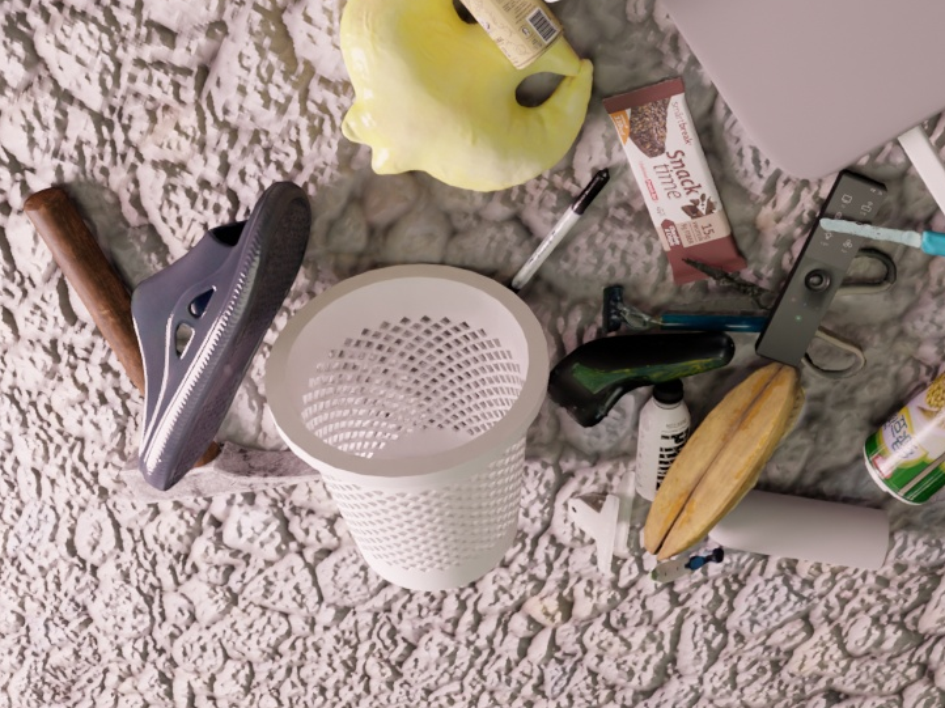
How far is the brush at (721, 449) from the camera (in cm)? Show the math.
Edge pixels: (788, 366), (657, 558)
True size across the line of sight: about 18.4 cm
Apparent size = sqrt((788 - 657)^2 + (558 - 366)^2) = 232 px
Focal length: about 1200 px
Distance = focal length * true size / apparent size = 1200 * 18.4 / 232 = 95.2 cm
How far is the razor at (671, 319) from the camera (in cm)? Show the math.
Edge pixels: (601, 312), (766, 313)
True size across the line of sight: about 12.4 cm
Apparent size = sqrt((766 - 601)^2 + (313 - 312)^2) = 165 px
Distance = focal length * true size / apparent size = 1200 * 12.4 / 165 = 90.2 cm
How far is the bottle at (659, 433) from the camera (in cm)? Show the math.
Edge pixels: (659, 383), (650, 501)
True size across the line of sight: about 9.6 cm
Apparent size = sqrt((659 - 650)^2 + (501 - 383)^2) = 118 px
Distance = focal length * true size / apparent size = 1200 * 9.6 / 118 = 97.6 cm
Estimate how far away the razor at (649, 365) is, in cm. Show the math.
Edge pixels: (559, 406), (723, 332)
True size across the line of sight: about 13.6 cm
Apparent size = sqrt((723 - 559)^2 + (406 - 332)^2) = 180 px
Distance = focal length * true size / apparent size = 1200 * 13.6 / 180 = 90.7 cm
